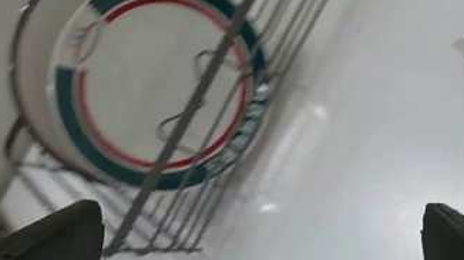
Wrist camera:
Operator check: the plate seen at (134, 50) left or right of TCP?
Aligning the TCP with the plate seen at (134, 50) requires a shift to the left.
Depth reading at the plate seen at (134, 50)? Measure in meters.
The distance from the camera to the plate seen at (134, 50) is 0.447 metres.
